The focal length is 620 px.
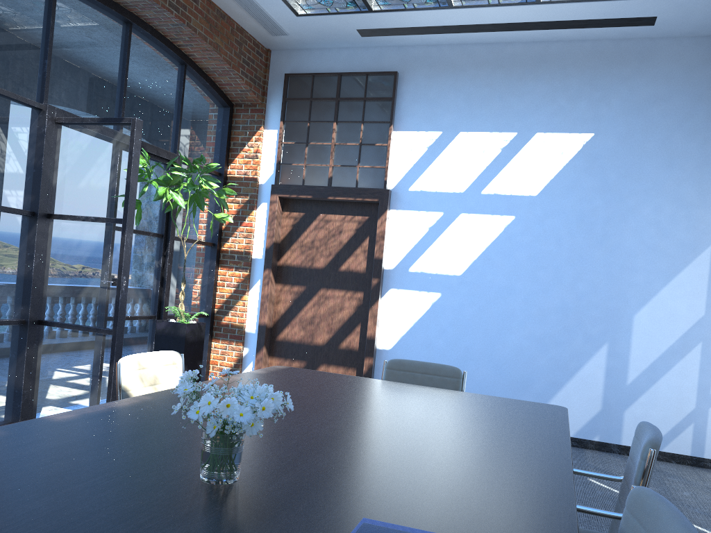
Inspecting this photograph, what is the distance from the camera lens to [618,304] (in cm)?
593

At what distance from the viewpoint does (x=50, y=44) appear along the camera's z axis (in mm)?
4717

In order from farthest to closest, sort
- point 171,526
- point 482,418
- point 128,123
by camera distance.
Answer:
point 128,123, point 482,418, point 171,526

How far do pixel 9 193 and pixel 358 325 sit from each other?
3.62 meters

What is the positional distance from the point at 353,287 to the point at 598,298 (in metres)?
2.54

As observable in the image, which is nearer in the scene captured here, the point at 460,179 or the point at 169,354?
the point at 169,354

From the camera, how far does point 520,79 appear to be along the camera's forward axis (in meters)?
6.26

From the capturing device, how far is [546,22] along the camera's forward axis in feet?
21.1

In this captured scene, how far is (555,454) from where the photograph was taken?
2361 millimetres

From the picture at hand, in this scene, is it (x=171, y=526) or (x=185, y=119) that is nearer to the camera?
(x=171, y=526)

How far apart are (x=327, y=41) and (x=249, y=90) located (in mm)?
1012

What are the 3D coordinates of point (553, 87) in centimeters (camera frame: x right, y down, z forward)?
(198, -204, 616)

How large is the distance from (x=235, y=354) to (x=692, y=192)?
5.05 metres

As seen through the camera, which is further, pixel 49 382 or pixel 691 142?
pixel 691 142

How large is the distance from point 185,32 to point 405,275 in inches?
127

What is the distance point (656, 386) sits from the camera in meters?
5.81

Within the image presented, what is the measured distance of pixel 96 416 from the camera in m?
2.28

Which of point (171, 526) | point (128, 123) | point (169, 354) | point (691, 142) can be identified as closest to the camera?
point (171, 526)

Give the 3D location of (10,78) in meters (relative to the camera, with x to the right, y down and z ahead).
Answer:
(-2.50, -1.54, 4.46)

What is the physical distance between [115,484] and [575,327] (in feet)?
17.2

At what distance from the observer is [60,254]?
15.7 ft

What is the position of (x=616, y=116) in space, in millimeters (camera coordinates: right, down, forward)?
(2536, -1697, 5968)

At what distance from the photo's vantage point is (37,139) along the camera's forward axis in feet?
15.5
